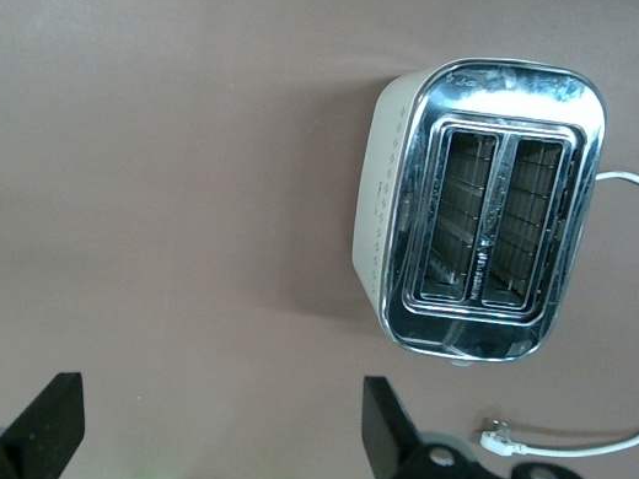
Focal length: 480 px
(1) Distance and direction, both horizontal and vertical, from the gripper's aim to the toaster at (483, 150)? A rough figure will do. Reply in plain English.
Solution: The lateral and vertical move bringing the gripper in line with the toaster at (483, 150) is 19cm right and 8cm up.
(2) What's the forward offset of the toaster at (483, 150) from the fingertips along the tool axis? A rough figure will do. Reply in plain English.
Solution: For the fingertips to be even with the toaster at (483, 150), the arm must advance 22cm.
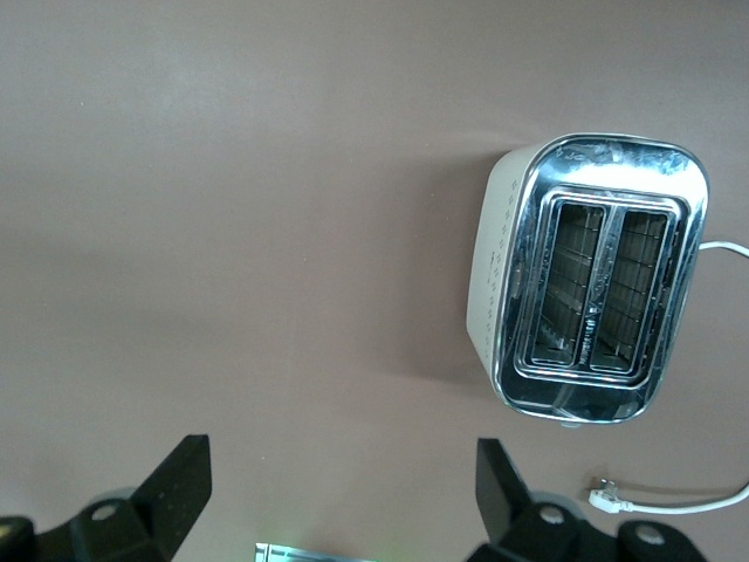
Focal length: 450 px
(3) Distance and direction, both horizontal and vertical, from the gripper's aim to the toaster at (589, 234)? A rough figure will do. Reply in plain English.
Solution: The lateral and vertical move bringing the gripper in line with the toaster at (589, 234) is 19cm right and 7cm up.
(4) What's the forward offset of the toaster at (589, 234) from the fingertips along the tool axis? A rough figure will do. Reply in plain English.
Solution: For the fingertips to be even with the toaster at (589, 234), the arm must advance 23cm.
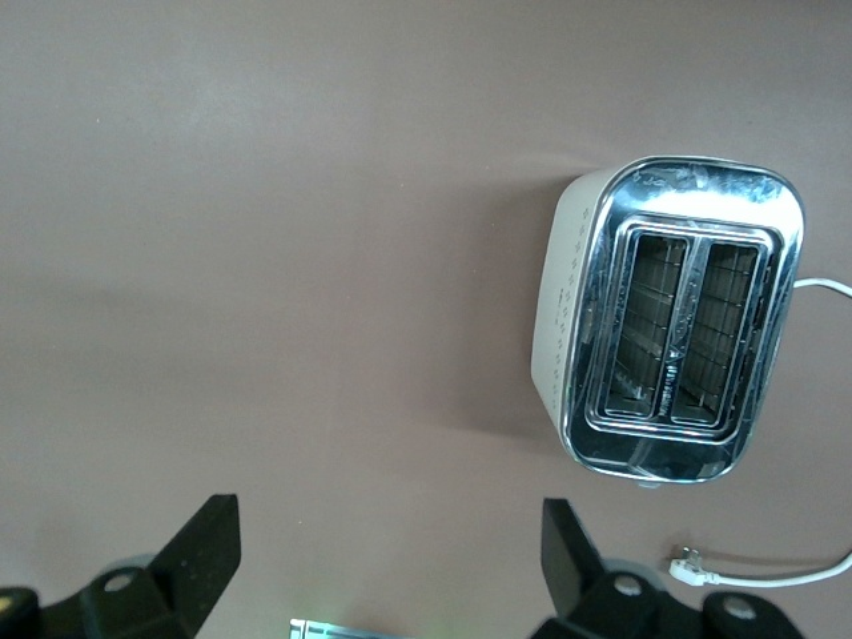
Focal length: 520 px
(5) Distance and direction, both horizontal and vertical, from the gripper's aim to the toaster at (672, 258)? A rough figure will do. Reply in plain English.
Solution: The lateral and vertical move bringing the gripper in line with the toaster at (672, 258) is 19cm right and 8cm up.
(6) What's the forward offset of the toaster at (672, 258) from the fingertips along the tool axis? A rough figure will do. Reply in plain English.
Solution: For the fingertips to be even with the toaster at (672, 258), the arm must advance 23cm.
